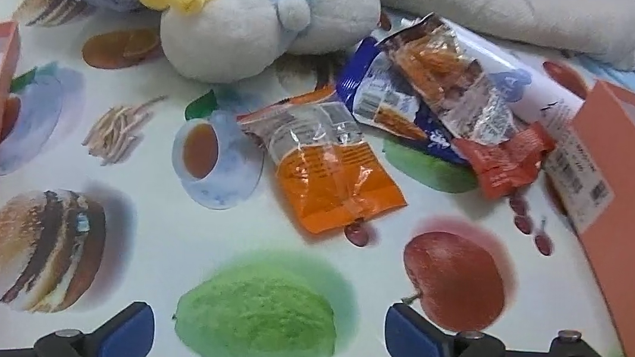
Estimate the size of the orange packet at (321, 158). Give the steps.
Actual span ≈ 10.0 cm
Edge pixels: (292, 103), (355, 222)
Span in the image = √((355 - 292)² + (222 - 103)²) = 135 px
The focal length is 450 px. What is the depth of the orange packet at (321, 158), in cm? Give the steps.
Depth = focal length · actual span / span in the image = 450 · 10.0 / 135 = 33.3 cm
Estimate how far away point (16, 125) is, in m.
0.308
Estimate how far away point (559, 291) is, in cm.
30.2
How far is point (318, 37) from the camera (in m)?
0.373
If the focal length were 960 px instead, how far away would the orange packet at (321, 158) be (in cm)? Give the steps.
Depth = focal length · actual span / span in the image = 960 · 10.0 / 135 = 71.1 cm
